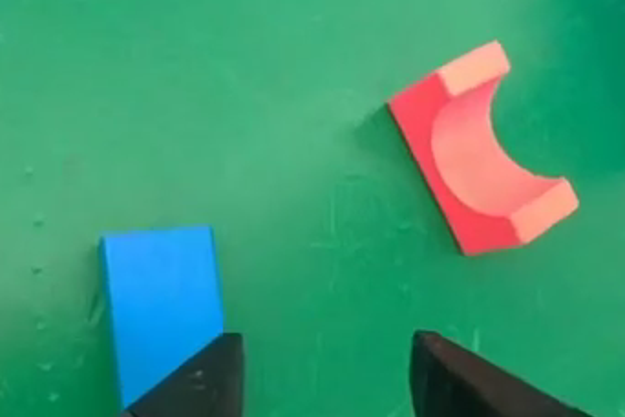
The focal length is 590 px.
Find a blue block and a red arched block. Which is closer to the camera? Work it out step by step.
Blue block: pixel (161, 306), depth ≈ 14.9 cm
Red arched block: pixel (481, 171), depth ≈ 19.9 cm
Depths: 14.9 < 19.9
Closer: blue block
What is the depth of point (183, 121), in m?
0.174
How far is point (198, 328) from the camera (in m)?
0.151
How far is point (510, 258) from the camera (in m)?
0.215
